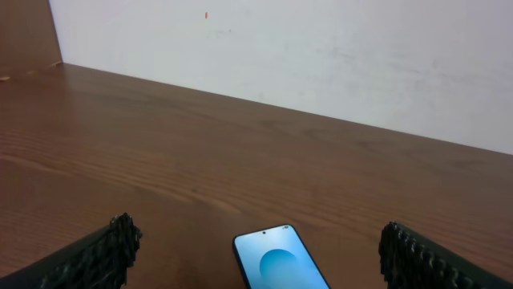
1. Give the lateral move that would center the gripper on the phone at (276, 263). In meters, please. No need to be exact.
0.02 m right
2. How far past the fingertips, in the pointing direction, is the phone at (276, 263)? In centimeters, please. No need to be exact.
11 cm
